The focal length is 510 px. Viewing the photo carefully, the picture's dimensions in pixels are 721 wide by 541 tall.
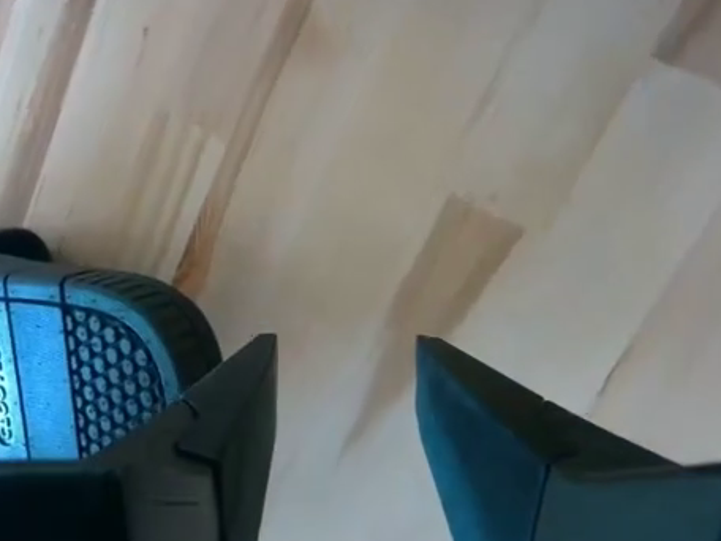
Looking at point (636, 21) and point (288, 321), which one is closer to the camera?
point (636, 21)

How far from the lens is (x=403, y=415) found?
0.705 feet

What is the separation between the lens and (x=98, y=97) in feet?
0.746

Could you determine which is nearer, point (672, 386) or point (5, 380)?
point (5, 380)

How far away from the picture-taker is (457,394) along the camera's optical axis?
0.268 ft

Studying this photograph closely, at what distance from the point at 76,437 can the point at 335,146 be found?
0.144m

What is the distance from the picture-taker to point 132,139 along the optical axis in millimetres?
226

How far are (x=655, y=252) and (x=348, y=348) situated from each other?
4.66 inches

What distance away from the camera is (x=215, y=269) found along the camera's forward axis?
225mm

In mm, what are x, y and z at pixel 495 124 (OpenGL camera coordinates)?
(50, 54, -197)

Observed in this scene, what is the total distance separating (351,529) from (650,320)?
0.483ft

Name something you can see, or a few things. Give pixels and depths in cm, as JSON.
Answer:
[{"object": "black slide", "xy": [3, 355], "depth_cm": 16.0}]

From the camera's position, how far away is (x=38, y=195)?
24.0cm

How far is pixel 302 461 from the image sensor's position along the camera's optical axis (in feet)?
0.742

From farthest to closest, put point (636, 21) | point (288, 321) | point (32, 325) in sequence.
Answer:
point (288, 321)
point (636, 21)
point (32, 325)

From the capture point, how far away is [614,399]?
0.651 ft

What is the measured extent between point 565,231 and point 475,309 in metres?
0.043

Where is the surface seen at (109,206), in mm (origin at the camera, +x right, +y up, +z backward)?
(-119, 30, -232)
